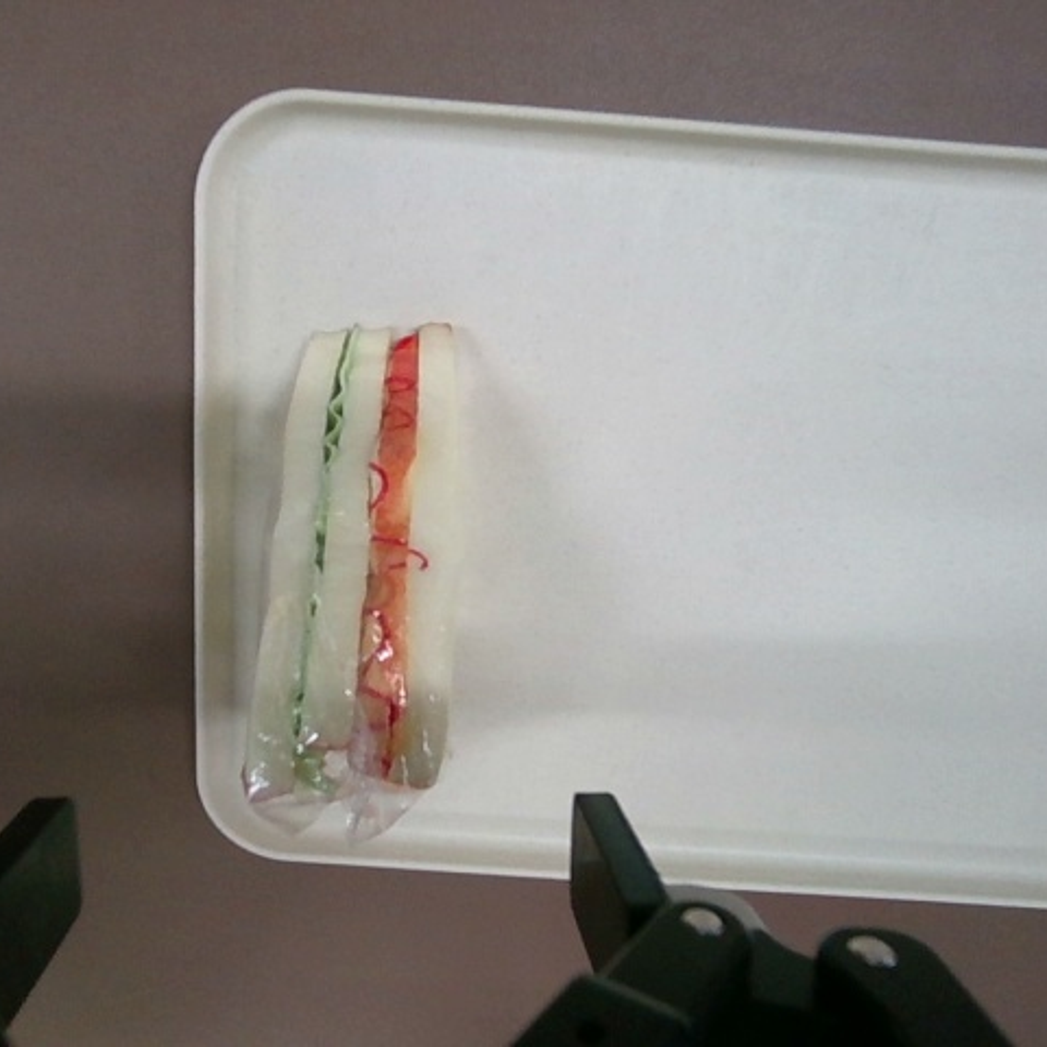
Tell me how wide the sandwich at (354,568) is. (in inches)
2.1 in
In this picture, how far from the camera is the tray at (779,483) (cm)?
29.2 cm
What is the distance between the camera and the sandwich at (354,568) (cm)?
23.2 cm
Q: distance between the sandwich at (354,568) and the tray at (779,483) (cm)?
15.5 cm
